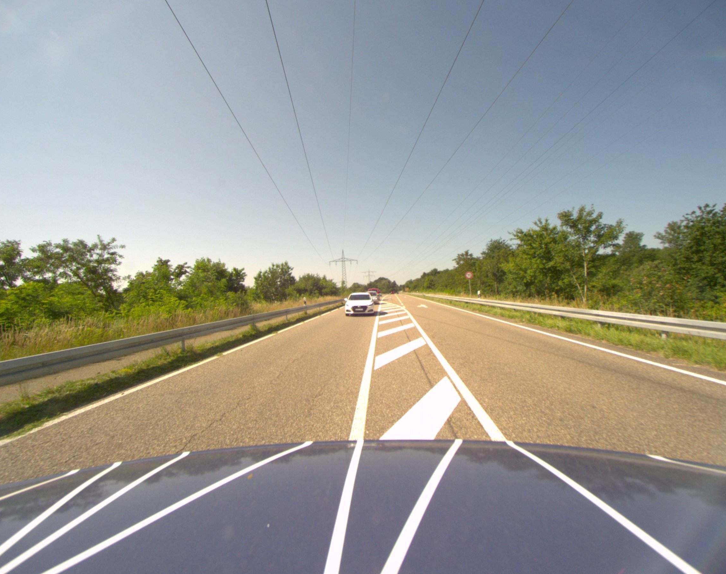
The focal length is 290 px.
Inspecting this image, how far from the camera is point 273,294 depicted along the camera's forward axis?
159 ft

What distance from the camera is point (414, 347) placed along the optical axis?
8591mm

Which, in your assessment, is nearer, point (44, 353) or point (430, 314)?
point (44, 353)

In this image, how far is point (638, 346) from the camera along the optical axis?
6582 mm

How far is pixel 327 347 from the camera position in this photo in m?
8.59

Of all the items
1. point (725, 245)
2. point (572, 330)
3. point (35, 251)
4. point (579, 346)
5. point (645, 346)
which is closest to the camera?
point (645, 346)

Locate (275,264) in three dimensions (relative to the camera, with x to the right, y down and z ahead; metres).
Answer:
(-14.43, -3.61, 47.89)

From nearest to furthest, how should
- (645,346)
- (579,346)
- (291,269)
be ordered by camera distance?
(645,346)
(579,346)
(291,269)

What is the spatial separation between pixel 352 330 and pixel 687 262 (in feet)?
99.8

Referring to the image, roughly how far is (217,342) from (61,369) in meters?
6.22

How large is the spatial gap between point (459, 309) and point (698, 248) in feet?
66.5

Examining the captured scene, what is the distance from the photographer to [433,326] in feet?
40.6

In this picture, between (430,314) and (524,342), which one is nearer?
(524,342)

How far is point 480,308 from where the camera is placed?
18.3 meters

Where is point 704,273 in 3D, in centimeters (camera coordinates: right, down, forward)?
(2682, -103, 2310)

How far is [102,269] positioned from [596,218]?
104ft

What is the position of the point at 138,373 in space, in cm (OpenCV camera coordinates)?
(-460, 177, 588)

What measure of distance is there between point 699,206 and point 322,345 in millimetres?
35269

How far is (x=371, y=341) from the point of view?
30.7 ft

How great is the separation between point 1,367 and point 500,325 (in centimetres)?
1500

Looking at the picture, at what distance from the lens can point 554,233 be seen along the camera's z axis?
68.1 feet

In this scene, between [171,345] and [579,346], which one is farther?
[579,346]

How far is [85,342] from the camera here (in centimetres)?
798
